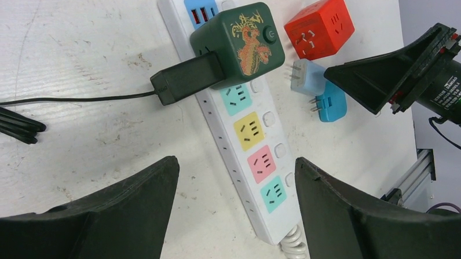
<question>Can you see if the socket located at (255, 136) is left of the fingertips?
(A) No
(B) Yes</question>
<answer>(A)</answer>
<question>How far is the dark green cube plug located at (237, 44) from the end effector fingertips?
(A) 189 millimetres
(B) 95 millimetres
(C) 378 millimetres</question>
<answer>(B)</answer>
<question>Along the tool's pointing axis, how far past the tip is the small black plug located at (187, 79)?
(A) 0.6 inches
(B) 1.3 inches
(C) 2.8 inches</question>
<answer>(C)</answer>
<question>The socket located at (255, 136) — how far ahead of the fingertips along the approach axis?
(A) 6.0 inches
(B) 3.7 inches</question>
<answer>(B)</answer>
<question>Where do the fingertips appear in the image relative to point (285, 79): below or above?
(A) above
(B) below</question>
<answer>(B)</answer>
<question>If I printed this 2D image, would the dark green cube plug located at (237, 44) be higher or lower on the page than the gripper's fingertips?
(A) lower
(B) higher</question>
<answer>(B)</answer>
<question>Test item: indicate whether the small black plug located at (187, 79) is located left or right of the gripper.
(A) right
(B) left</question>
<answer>(B)</answer>
